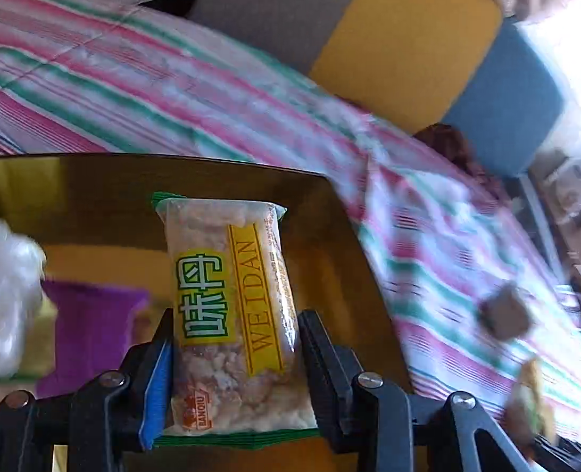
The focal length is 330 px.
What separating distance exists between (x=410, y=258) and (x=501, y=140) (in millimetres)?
811

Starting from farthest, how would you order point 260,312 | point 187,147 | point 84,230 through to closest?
point 187,147 > point 84,230 > point 260,312

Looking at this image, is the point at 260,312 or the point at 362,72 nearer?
the point at 260,312

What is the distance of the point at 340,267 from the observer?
215mm

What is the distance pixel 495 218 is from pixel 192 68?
0.49 metres

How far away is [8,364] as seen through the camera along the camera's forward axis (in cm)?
9.5

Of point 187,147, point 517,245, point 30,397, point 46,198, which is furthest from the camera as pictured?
point 517,245

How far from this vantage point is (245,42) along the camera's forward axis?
2.516ft

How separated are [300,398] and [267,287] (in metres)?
0.04

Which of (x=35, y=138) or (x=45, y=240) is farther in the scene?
(x=35, y=138)

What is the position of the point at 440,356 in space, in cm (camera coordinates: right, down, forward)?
(13.7, 10.5, 25.6)

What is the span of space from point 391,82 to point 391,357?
2.639 ft

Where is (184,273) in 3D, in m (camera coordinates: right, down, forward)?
(-0.035, 0.013, 0.104)

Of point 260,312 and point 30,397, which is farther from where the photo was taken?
point 260,312

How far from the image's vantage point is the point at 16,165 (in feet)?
0.40

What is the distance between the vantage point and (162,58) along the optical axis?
296 mm

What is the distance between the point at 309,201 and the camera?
8.85 inches

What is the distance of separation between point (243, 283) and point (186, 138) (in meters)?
0.19

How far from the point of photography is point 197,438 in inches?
3.27

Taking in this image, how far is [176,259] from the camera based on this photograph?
0.11 metres

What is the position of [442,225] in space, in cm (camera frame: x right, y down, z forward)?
(18.4, -1.1, 36.4)

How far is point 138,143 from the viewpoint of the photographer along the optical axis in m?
0.23

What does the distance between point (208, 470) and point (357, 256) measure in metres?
0.15
